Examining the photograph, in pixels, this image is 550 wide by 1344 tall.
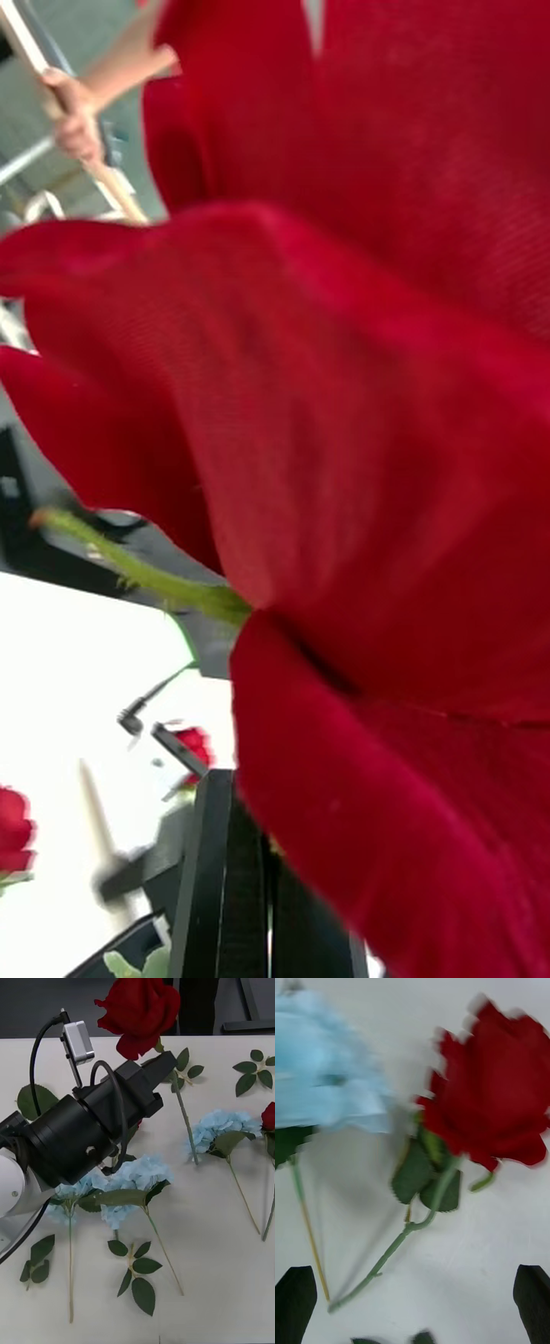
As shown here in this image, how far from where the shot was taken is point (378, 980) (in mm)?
161

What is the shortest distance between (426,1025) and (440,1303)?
0.242m

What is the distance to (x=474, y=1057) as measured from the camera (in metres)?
0.101

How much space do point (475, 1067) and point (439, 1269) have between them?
176 mm

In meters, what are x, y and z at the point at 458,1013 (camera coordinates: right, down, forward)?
(0.034, -0.102, 0.153)

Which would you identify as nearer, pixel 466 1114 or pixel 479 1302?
pixel 466 1114

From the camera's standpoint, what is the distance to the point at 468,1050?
10.1 cm

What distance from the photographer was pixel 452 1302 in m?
0.211

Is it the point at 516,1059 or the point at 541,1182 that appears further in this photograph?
the point at 541,1182

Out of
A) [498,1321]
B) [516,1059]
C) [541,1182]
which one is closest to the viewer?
[516,1059]

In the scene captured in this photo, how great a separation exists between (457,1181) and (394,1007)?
134 mm

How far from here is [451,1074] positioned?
0.323ft

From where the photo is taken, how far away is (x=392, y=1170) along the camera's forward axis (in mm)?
194

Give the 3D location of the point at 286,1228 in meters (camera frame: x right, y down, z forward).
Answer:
(-0.134, 0.073, 0.244)

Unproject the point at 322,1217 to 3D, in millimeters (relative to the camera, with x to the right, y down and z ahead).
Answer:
(-88, 56, 227)

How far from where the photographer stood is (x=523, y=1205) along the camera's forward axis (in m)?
0.172

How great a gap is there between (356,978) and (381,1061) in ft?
0.201

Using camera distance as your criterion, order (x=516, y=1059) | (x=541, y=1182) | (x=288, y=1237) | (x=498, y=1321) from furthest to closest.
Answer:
1. (x=288, y=1237)
2. (x=498, y=1321)
3. (x=541, y=1182)
4. (x=516, y=1059)

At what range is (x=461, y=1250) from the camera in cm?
19.5

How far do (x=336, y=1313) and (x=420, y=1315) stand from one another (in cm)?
10.2

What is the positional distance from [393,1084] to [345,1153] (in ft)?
0.243

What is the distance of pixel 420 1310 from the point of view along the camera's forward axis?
0.731ft

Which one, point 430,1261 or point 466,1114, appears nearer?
point 466,1114
